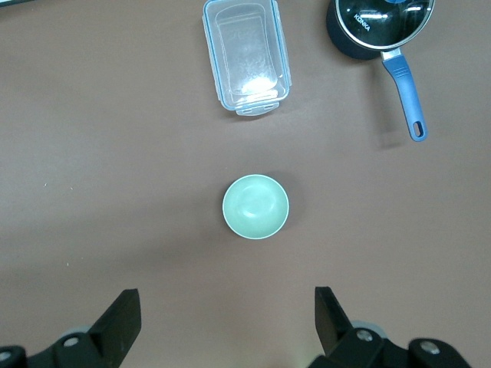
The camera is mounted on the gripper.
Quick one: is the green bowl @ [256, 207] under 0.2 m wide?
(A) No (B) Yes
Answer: (B) Yes
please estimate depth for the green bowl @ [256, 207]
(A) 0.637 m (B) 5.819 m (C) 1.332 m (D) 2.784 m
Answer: (A) 0.637 m
